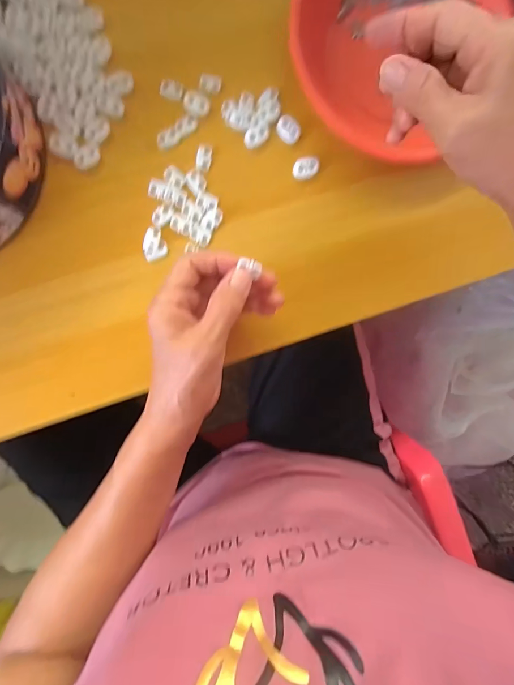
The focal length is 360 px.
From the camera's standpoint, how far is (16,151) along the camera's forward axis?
0.26 m

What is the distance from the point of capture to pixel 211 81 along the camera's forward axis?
309mm

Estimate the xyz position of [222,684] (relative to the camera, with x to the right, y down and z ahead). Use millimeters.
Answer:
(-17, 165, 174)

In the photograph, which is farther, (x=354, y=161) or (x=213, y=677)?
(x=354, y=161)

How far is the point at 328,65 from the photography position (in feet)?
1.03

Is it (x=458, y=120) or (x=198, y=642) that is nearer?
(x=198, y=642)

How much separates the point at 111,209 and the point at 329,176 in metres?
0.19

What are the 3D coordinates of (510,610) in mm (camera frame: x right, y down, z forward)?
(124, 131, 177)

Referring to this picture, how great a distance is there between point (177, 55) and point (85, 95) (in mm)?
91

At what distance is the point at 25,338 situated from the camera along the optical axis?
0.31 m

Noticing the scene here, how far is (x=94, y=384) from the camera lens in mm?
322

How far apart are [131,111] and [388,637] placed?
39.9 cm

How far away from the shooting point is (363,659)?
6.84 inches

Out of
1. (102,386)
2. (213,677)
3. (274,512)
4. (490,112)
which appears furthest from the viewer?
(102,386)

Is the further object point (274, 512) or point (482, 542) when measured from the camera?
point (482, 542)

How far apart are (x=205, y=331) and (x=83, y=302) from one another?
0.14m

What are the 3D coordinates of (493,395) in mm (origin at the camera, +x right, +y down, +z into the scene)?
(348, 78, 530)

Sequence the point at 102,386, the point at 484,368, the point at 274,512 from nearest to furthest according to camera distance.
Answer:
the point at 274,512 < the point at 102,386 < the point at 484,368

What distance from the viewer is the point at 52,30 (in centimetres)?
28.9

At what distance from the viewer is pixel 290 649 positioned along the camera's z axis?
0.18 meters

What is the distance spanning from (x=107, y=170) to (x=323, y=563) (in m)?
0.34

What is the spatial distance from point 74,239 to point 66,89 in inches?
4.66

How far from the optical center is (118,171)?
0.31m
